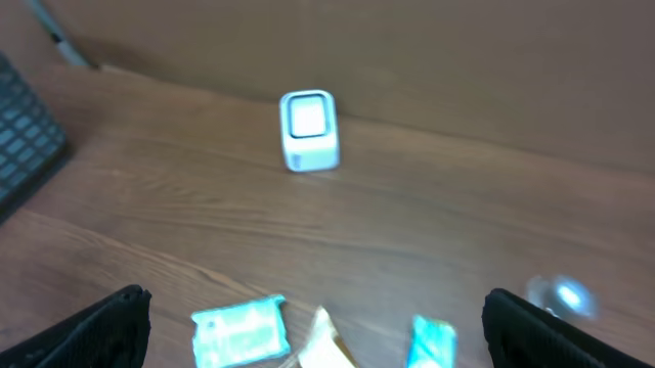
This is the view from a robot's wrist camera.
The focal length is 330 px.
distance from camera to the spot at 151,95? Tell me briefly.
Around 76.9 cm.
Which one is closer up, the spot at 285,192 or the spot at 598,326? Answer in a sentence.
The spot at 598,326 is closer.
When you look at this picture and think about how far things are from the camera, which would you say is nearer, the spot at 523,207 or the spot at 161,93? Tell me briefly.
Going with the spot at 523,207.
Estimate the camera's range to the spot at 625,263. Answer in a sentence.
It's about 47.2 cm away.
